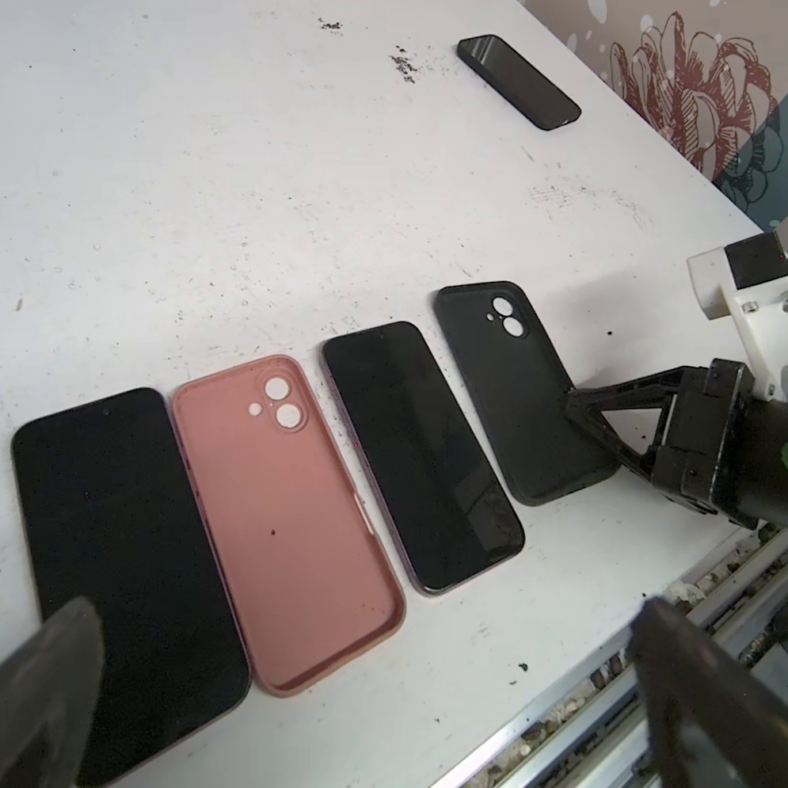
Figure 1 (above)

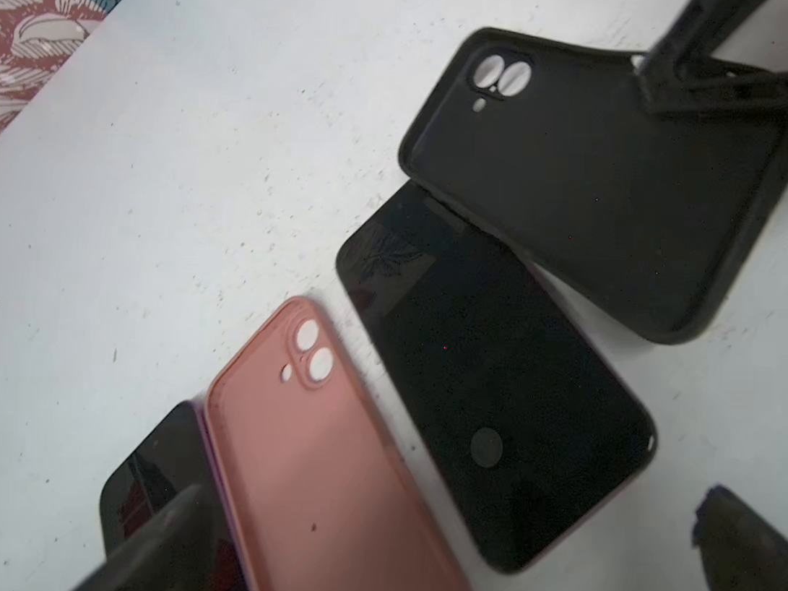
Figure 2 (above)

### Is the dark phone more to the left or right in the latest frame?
right

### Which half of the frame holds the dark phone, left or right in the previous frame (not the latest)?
left

